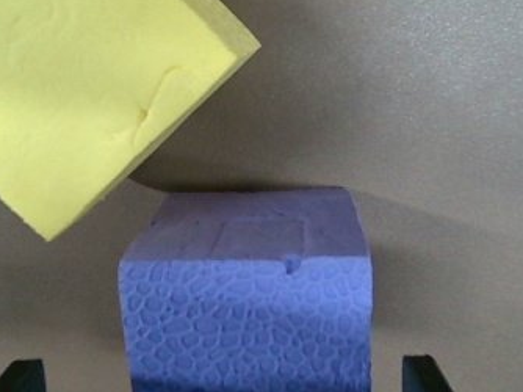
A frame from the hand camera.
Q1. Relative to where the hand is now, is the sharp-edged yellow cube seen at x=64, y=43 left or right?
A. left
B. right
A1. A

Q2. Looking at the image, how far left or right of the fingertips is the blue block seen at x=246, y=289?
A2. right: 0.006 m

